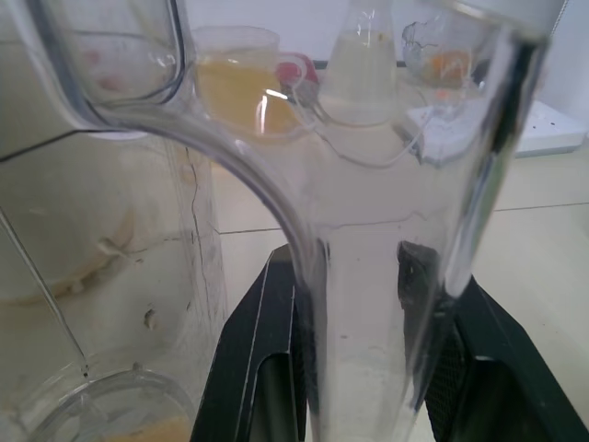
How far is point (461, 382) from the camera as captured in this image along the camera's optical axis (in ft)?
0.207

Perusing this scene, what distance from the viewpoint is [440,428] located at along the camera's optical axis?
0.231ft

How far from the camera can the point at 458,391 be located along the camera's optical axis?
0.210ft

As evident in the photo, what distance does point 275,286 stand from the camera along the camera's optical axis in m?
0.071

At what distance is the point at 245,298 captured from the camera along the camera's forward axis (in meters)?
0.069

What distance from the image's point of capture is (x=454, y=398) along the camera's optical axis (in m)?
0.065

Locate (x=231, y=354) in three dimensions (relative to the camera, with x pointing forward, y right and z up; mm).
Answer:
(61, -10, -22)

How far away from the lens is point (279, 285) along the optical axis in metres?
0.071

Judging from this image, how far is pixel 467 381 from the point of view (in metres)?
0.063

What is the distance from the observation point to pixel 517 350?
6.4 cm

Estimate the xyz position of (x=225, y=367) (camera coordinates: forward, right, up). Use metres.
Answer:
(0.059, -0.011, -0.024)
